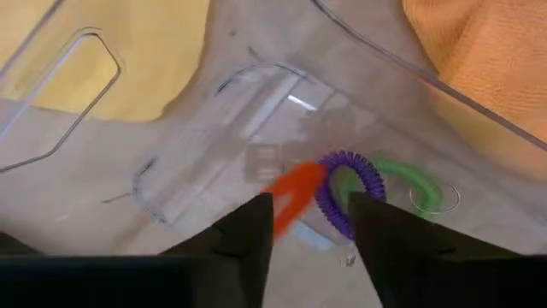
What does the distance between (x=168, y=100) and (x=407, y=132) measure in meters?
0.13

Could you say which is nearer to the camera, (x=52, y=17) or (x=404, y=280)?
(x=404, y=280)

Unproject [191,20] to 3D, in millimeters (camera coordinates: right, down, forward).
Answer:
(-43, -71, 142)

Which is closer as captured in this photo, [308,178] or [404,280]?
[404,280]

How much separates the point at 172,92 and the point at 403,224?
0.13 m

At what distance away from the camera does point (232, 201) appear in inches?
6.16

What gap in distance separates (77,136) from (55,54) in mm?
47

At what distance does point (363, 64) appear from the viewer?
137 mm

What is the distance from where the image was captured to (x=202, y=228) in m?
0.16

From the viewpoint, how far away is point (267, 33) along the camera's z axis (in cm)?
14.0

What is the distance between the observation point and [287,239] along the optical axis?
155mm

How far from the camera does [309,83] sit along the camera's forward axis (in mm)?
141

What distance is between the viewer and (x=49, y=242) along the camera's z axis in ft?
0.57

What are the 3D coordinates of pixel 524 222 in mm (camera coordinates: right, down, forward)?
(127, 32, 140)

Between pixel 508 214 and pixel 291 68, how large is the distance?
13.3 centimetres

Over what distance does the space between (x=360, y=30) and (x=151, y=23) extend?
0.11m

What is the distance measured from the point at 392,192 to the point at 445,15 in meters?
0.09

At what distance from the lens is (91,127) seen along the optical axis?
0.16m

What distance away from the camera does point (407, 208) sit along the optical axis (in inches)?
5.67

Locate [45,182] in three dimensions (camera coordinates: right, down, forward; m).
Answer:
(-0.142, 0.015, 0.168)

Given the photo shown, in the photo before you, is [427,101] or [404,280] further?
[427,101]
